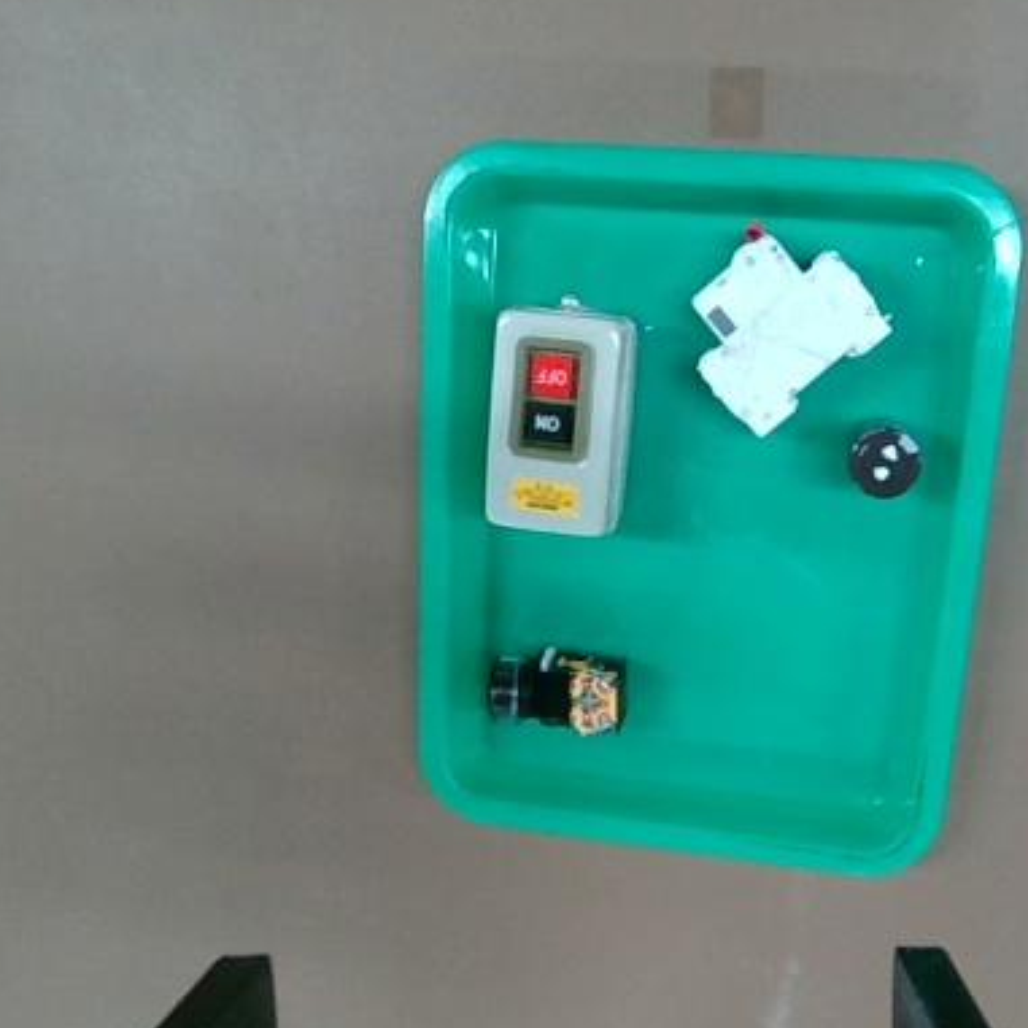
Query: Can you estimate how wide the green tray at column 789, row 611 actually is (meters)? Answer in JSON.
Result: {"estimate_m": 0.261}
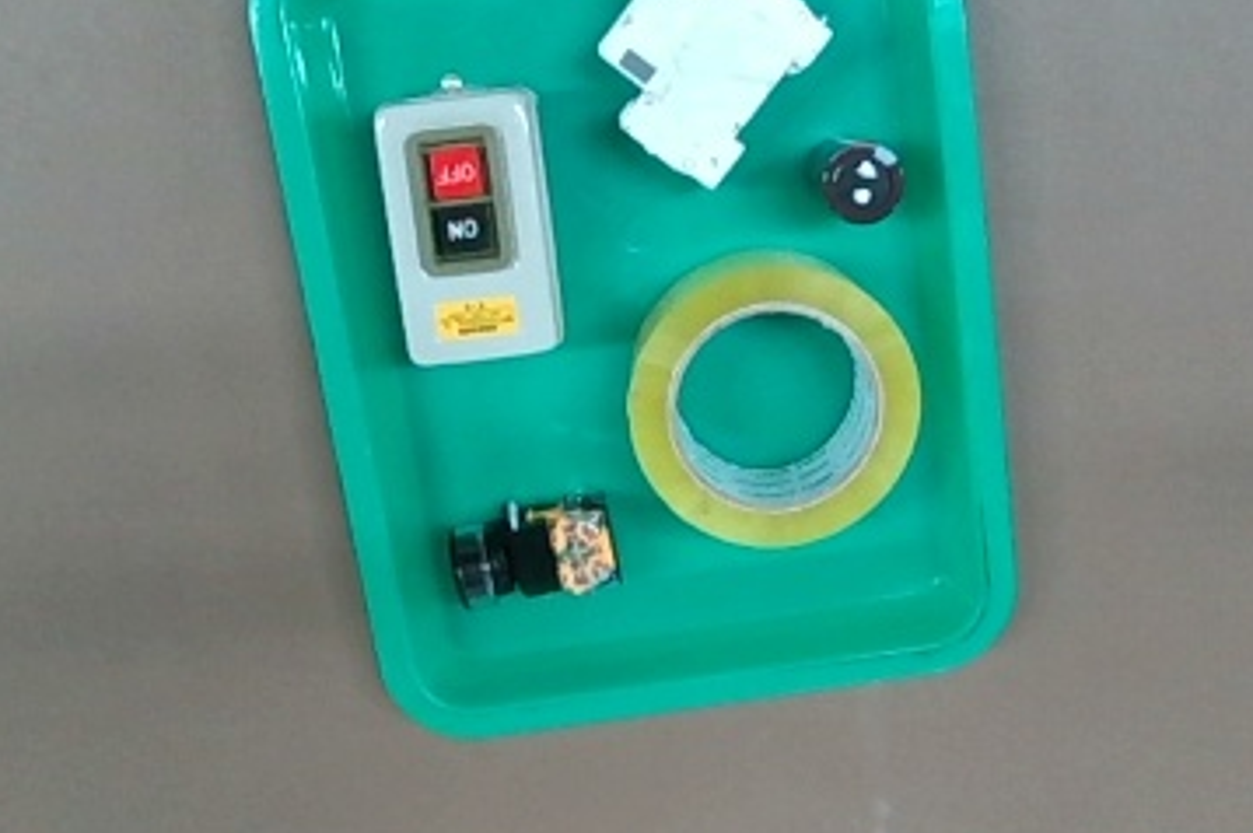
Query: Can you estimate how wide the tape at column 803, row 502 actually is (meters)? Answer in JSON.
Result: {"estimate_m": 0.110}
